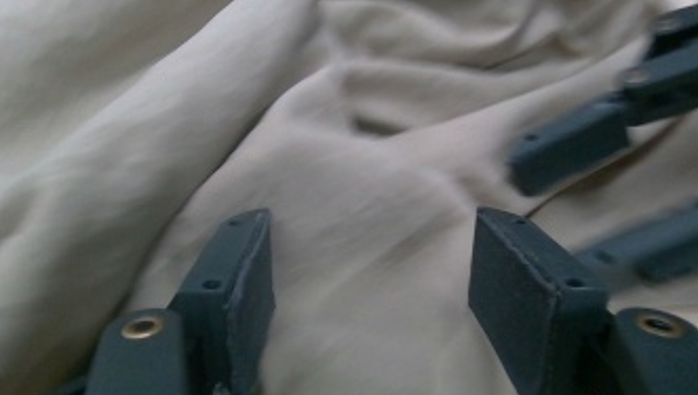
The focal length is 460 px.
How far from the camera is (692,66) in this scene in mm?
147

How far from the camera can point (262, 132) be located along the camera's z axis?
0.153 m

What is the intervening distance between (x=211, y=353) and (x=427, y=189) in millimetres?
91

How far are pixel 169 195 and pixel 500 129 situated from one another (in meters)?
0.128

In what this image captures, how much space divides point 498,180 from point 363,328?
9.1 cm

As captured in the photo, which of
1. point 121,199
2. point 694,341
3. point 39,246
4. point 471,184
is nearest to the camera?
point 694,341

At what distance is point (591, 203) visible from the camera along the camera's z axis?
186 millimetres

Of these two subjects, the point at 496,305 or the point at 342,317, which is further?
the point at 342,317

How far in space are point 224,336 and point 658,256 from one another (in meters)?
0.121

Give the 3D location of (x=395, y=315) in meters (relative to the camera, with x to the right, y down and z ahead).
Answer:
(0.012, 0.031, 0.119)

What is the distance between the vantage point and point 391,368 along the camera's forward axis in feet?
0.332

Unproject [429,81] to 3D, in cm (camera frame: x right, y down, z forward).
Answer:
(3.3, -4.8, 19.2)

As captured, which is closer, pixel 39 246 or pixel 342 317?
pixel 39 246

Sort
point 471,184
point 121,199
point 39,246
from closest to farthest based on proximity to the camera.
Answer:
1. point 39,246
2. point 121,199
3. point 471,184

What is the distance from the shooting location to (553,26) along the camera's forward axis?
21.5 centimetres

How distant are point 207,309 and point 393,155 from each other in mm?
98

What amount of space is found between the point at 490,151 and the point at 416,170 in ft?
0.139

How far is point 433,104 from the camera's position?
0.192 metres

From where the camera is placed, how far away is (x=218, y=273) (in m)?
0.077

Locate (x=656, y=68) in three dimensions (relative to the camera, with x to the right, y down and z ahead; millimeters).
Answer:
(101, -42, 156)

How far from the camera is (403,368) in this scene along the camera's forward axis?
10.3 cm

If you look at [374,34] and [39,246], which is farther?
[374,34]

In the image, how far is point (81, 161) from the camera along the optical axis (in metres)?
0.107
